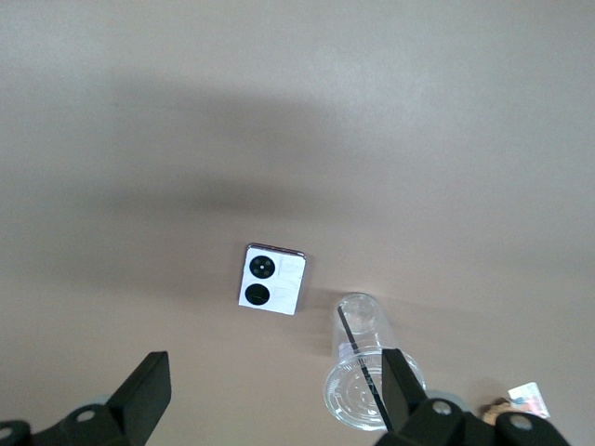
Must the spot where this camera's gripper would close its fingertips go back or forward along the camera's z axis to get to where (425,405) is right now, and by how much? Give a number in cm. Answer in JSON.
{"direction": "back", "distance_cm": 5.8}

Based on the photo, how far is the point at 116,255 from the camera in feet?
1.505

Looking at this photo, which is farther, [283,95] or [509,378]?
[509,378]

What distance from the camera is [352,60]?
0.376m

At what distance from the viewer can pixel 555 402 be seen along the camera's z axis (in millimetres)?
513

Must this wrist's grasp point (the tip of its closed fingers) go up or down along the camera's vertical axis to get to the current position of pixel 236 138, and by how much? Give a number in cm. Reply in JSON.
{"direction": "up", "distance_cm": 15.7}

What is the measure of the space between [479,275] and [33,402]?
673 millimetres

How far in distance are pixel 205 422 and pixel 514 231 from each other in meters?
0.512

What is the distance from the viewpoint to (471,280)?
45.5 centimetres

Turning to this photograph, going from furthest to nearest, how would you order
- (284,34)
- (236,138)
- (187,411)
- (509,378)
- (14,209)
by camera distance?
(187,411) → (509,378) → (14,209) → (236,138) → (284,34)

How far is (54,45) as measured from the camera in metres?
0.380

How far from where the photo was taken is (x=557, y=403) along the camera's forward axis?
1.684 feet

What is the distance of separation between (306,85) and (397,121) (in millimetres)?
107

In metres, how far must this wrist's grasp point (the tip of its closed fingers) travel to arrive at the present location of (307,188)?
0.279

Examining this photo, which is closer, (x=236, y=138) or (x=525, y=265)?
(x=236, y=138)

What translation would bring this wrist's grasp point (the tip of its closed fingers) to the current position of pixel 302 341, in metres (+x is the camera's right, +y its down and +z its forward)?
(0.015, 0.101, 0.329)

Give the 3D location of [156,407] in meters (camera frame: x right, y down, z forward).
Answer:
(-0.054, 0.069, 0.135)

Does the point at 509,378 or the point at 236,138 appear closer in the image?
the point at 236,138

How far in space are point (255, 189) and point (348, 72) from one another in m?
0.164

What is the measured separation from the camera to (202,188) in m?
0.427

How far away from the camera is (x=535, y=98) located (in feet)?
1.256

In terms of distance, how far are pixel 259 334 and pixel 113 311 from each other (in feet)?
0.659

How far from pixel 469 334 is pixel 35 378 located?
626mm

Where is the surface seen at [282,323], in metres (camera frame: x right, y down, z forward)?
(-0.024, 0.134, 0.485)

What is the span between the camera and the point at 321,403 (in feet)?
1.732

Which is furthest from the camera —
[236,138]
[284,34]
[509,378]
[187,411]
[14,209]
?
[187,411]

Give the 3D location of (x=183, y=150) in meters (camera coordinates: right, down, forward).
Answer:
(-0.133, -0.086, 0.412)
